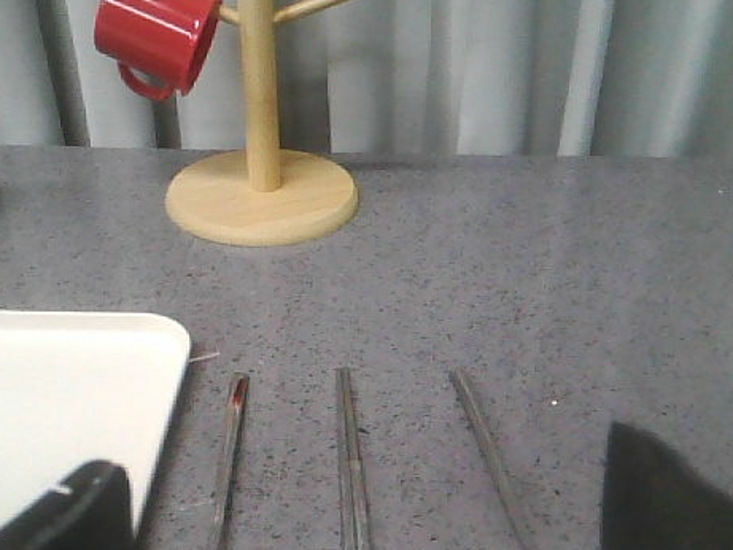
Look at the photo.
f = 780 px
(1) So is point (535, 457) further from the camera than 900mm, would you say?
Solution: Nope.
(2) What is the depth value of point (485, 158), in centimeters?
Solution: About 70.3cm from the camera.
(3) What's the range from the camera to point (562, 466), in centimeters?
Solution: Approximately 38.7cm.
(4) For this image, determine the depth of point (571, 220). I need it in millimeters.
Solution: Roughly 605mm.
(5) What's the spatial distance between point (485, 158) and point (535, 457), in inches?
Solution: About 14.5in.
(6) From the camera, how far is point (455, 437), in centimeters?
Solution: The camera is 40.2cm from point (455, 437).
